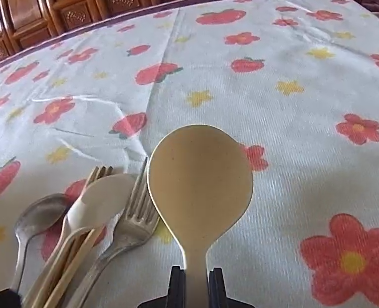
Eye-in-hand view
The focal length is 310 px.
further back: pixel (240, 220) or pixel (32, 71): pixel (32, 71)
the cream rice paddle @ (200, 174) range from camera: 5.9 inches
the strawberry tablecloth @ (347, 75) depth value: 10.2 inches
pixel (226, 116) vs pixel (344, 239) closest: pixel (344, 239)
